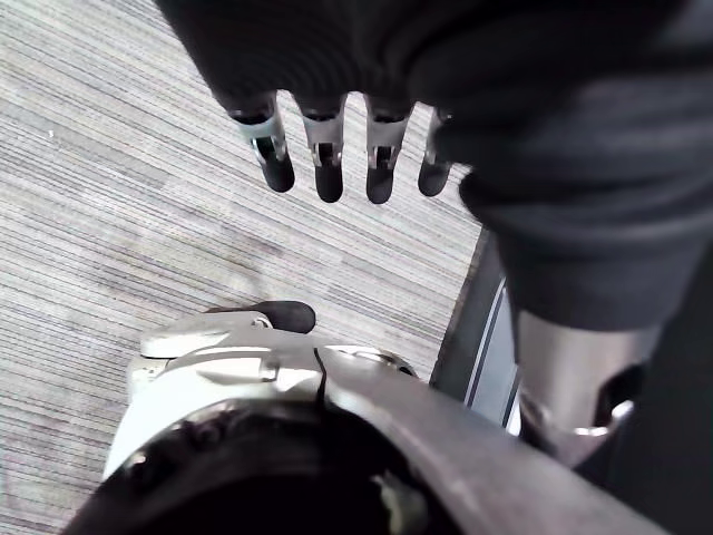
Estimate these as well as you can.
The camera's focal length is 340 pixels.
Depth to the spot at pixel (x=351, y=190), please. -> It's about 64.0 cm away.
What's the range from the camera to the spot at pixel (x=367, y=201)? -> I'd estimate 64.9 cm.
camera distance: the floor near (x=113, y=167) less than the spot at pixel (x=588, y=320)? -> Nope.
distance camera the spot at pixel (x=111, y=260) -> 51.6 cm, roughly.
